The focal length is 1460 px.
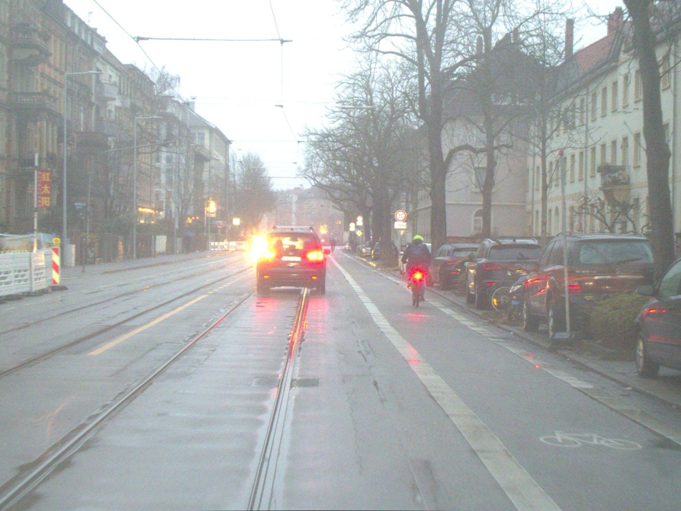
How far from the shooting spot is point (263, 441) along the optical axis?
1103 centimetres

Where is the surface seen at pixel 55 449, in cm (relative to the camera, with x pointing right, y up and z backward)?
(-202, -137, -1030)

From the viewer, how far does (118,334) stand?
22.1 meters

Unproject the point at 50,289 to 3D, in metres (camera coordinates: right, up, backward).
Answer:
(-7.32, -0.85, -36.70)

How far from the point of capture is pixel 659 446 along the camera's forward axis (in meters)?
11.9

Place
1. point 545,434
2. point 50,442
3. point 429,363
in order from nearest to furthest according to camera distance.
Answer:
point 50,442 → point 545,434 → point 429,363

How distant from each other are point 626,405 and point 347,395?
9.68 feet

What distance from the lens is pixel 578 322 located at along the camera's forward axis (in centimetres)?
2219

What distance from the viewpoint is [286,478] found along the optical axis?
9.46 m

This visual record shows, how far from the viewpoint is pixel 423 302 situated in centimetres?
3510

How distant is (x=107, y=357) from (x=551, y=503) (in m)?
9.96

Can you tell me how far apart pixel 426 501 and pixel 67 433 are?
3588mm

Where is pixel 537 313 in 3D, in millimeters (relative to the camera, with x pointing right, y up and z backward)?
(3567, -1035, -26488)

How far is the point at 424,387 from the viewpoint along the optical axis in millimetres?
15612

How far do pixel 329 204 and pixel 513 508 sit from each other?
6721 cm

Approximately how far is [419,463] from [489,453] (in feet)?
2.56

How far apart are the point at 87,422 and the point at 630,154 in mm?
62167

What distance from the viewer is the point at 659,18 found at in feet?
68.1

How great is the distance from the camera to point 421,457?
34.8 feet

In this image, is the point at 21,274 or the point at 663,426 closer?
the point at 663,426

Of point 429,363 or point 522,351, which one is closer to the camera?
point 429,363

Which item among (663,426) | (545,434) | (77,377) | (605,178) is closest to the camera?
(545,434)
